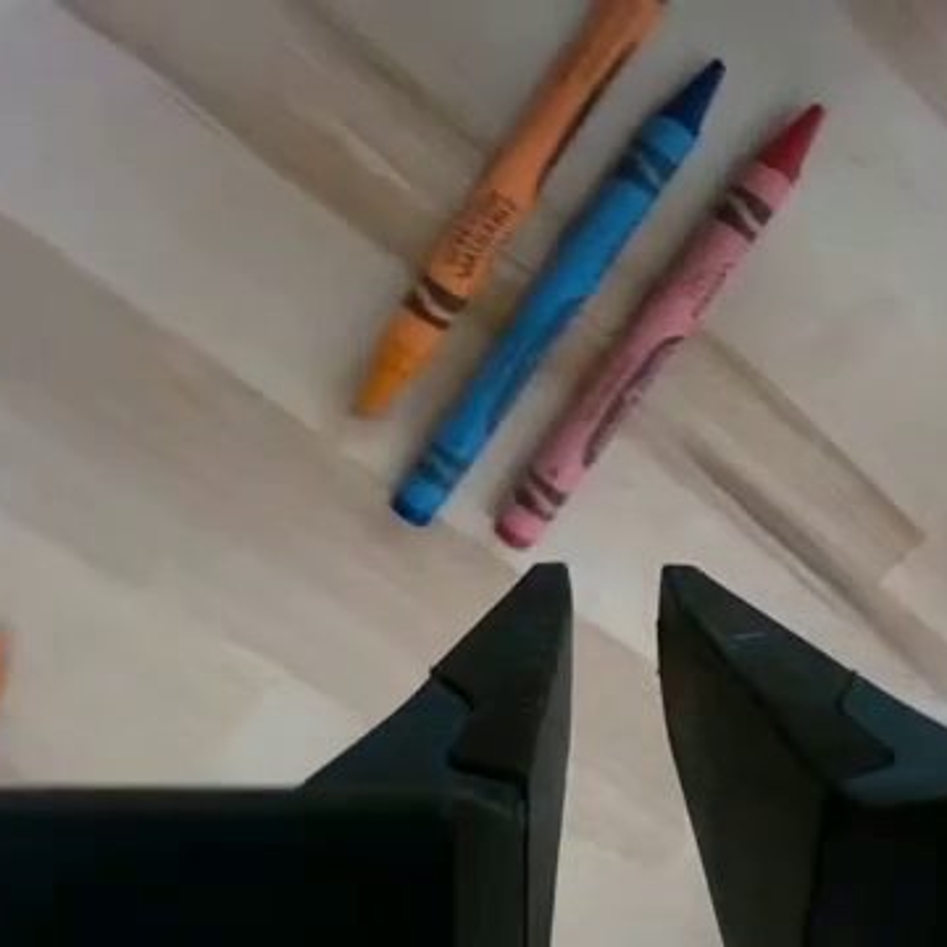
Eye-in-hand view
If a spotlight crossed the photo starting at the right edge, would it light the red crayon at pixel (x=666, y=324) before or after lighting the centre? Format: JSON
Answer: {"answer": "before"}
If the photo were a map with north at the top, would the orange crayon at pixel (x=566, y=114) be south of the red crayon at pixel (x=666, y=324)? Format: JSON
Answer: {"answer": "no"}
